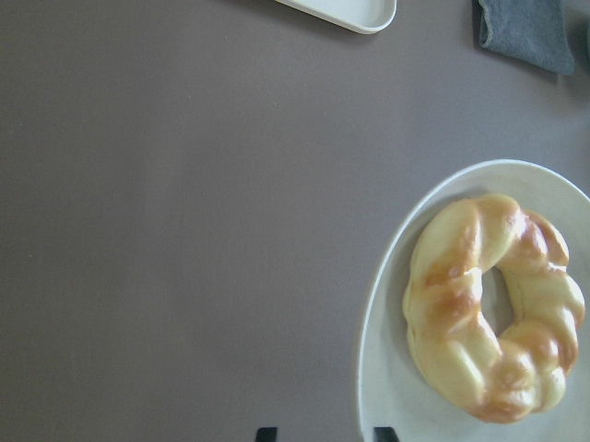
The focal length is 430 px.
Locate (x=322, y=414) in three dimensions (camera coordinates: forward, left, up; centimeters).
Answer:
(30.7, -1.9, -13.7)

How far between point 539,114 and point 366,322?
0.381m

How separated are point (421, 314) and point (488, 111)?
31.1 cm

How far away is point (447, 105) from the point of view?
0.393 m

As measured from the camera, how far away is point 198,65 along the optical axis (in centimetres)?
30.1

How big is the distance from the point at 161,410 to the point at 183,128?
18.2 centimetres

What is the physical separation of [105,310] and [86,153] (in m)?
0.098

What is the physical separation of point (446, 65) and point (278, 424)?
0.341 m

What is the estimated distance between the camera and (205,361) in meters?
0.278

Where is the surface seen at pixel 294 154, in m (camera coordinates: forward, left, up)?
(0.324, 0.001, 0.052)

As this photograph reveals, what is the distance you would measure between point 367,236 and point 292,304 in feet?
0.272

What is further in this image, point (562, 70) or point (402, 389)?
point (562, 70)

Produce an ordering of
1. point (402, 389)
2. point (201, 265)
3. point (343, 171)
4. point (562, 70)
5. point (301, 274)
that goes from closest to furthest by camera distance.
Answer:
1. point (402, 389)
2. point (201, 265)
3. point (301, 274)
4. point (343, 171)
5. point (562, 70)

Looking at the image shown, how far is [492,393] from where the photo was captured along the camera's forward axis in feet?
0.562

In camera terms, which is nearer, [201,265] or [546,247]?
[546,247]

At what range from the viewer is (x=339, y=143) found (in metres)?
0.341

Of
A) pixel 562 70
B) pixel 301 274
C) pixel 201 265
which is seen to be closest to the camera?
pixel 201 265

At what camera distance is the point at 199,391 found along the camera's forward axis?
0.275m

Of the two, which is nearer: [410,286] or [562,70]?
[410,286]

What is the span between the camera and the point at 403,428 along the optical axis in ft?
0.598

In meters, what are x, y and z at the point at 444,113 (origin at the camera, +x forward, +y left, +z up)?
(0.391, -0.136, 0.100)

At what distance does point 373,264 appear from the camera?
1.115ft

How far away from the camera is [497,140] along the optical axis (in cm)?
41.4
